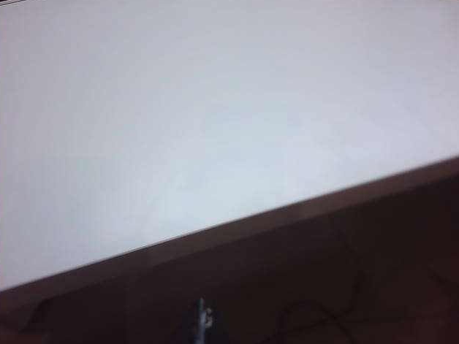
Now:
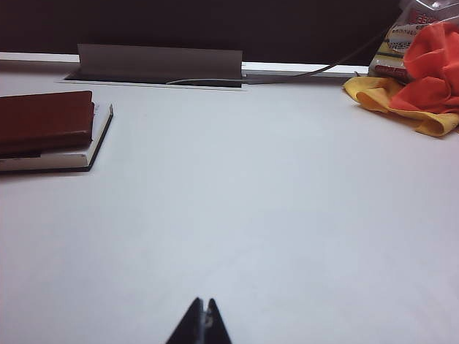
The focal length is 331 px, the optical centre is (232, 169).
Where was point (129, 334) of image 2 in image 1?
[53, 253]
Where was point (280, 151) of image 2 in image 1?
[180, 32]
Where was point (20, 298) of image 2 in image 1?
out of view
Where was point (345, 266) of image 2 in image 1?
[260, 125]
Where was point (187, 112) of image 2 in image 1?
[68, 18]
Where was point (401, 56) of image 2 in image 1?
out of view
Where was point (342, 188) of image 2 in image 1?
[250, 52]
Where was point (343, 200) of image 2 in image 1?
[252, 64]
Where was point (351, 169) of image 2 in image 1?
[257, 30]
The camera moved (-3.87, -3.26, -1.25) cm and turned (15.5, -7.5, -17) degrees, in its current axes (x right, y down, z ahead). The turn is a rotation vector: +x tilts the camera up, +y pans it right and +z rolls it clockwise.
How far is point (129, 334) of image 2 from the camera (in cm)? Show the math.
Same point in image 1: (53, 253)
Lens distortion: small
Without the rotation = (53, 253) rotated by (-15.5, 7.5, 17) degrees = (63, 293)
Parallax in x = 63 - 129 = -66 px
Pixels from centre = 63 - 232 = -169 px
Depth = (focal length × move right - pixels from centre × move ahead) / parallax = (331 × (-3.87) - (-169) × (-1.25)) / (-66) = (-1280.97 - 211.25) / (-66) = -1492.22 / (-66) = 22.6 cm
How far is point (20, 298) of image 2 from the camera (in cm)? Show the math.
Same point in image 1: out of view, so can't triangulate
Depth ≈ 25.3 cm
